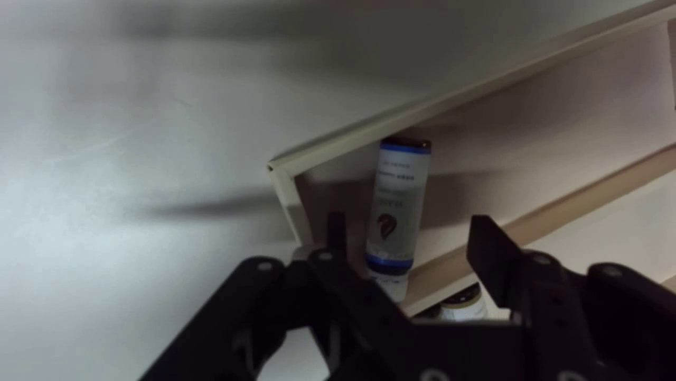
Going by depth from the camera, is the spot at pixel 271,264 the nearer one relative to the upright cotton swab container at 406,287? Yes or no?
not in frame

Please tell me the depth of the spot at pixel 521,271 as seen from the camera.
120 millimetres

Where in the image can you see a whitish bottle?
399,195

